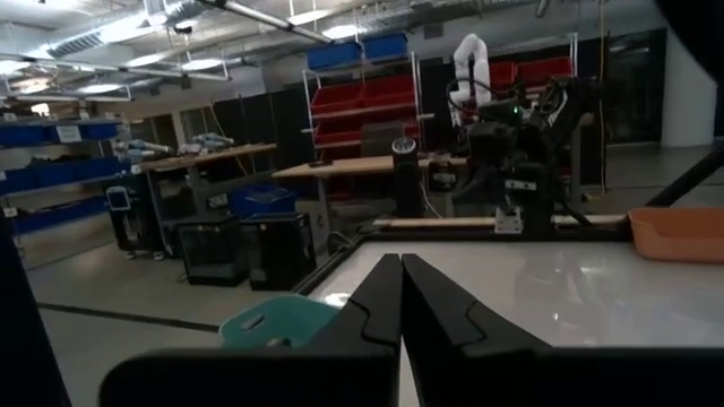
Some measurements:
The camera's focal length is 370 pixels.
Prompt: Depth to the surface at (x=230, y=97), please. Answer in a sentence.
Response: Its depth is about 5.13 metres.

Prompt: Depth to the surface at (x=269, y=33), please. Answer in a sentence.
Response: Its depth is about 4.80 metres.

Prompt: Depth to the surface at (x=189, y=88), please. Answer in a sentence.
Response: Its depth is about 5.18 metres.

Prompt: Depth to the surface at (x=517, y=226), please. Answer in a sentence.
Response: Its depth is about 0.74 metres.

Prompt: Depth to the surface at (x=509, y=309), please. Answer in a sentence.
Response: Its depth is about 0.49 metres.

Prompt: Depth to the surface at (x=283, y=275), please. Answer in a sentence.
Response: Its depth is about 2.64 metres.

Prompt: Find the distance between the surface at (x=28, y=32) and the camera. Tell me briefly.
Response: Depth: 4.38 metres.

